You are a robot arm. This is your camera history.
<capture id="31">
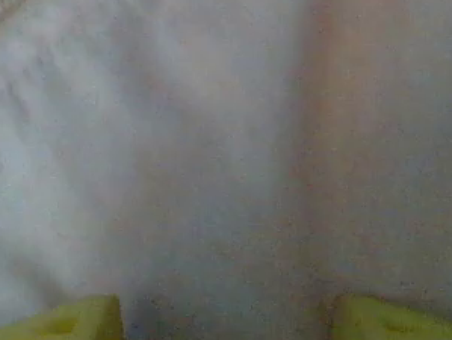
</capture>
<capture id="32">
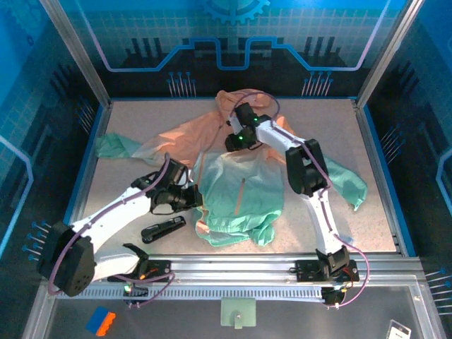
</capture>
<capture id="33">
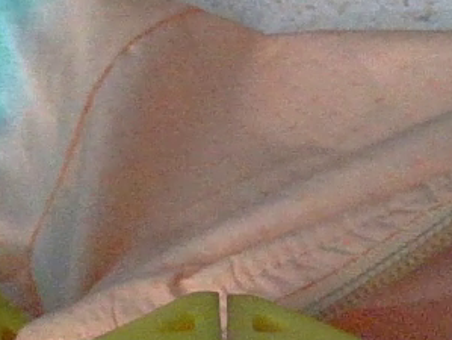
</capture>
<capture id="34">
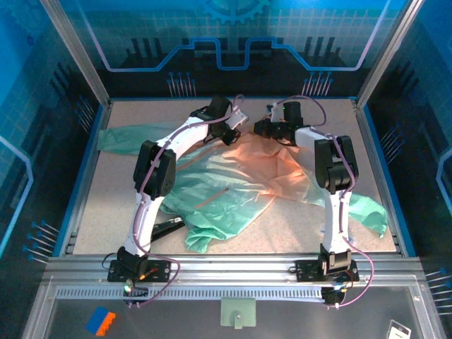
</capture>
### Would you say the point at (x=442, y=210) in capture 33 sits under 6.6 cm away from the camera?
Nope.

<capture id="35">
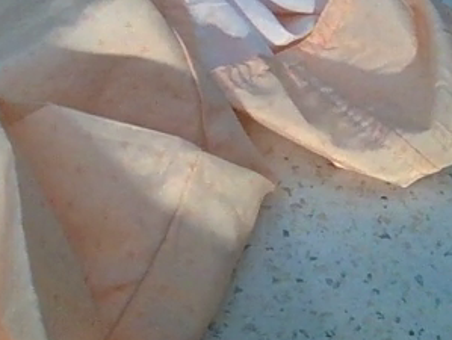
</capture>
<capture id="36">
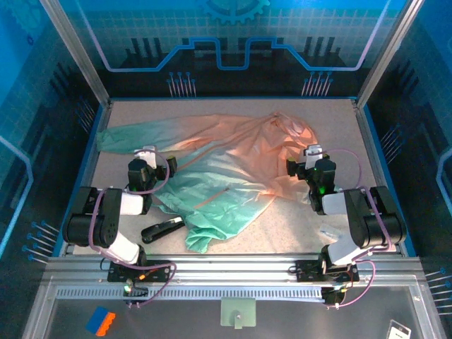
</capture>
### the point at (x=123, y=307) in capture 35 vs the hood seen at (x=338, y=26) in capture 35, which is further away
Farther: the hood seen at (x=338, y=26) in capture 35

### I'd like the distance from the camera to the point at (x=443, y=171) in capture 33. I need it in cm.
The point at (x=443, y=171) in capture 33 sits about 12.2 cm away.

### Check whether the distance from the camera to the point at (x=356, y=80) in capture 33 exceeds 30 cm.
Nope.

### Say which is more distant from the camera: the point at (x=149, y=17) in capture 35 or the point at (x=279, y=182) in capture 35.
The point at (x=279, y=182) in capture 35.

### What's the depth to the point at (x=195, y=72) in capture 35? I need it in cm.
The point at (x=195, y=72) in capture 35 sits about 19.2 cm away.

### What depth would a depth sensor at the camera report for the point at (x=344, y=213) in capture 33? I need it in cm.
About 12.8 cm from the camera.

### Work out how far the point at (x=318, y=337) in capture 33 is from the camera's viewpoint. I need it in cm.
The camera is 7.8 cm from the point at (x=318, y=337) in capture 33.

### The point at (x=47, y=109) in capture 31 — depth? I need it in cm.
Depth: 10.2 cm.

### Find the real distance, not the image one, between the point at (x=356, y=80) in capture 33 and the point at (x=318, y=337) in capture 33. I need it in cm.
10.1 cm or so.

